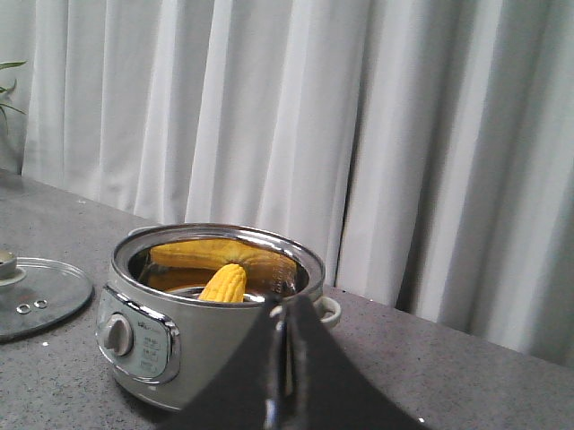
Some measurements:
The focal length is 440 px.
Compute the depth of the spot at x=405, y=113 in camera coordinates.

Its depth is about 27.0 in.

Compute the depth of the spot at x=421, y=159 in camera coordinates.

Its depth is about 27.9 in.

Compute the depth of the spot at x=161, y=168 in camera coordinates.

Its depth is about 39.0 in.

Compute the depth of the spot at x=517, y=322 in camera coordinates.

Its depth is about 26.4 in.

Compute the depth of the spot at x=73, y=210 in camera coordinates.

Its depth is about 38.3 in.

